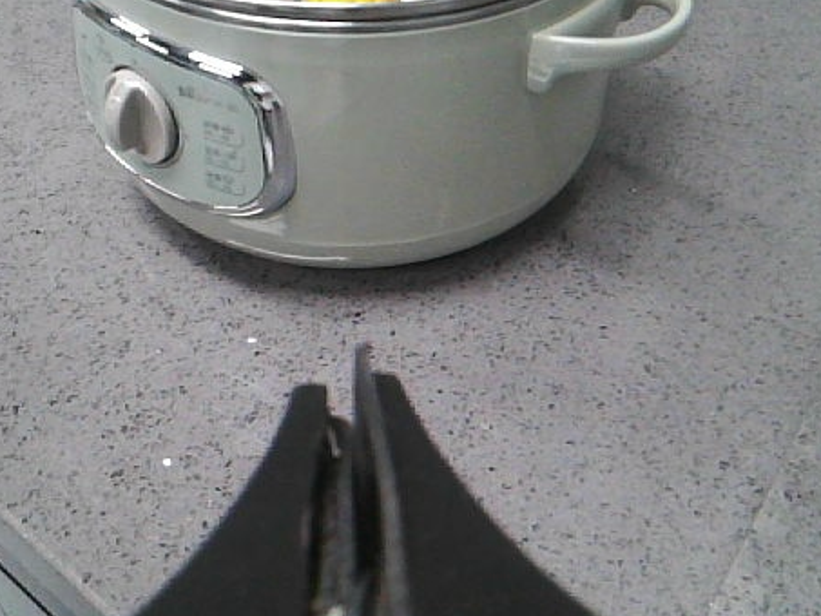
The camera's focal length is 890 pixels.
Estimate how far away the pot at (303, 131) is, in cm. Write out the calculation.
Real size ≈ 23.1 cm
Edge pixels: (77, 28), (684, 28)
Size in the image = 684 - 77 = 607 px
Depth = focal length * real size / size in the image = 890 * 23.1 / 607 = 33.9 cm
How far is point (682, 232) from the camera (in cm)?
42.2
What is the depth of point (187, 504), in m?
0.324
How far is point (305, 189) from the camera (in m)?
0.343
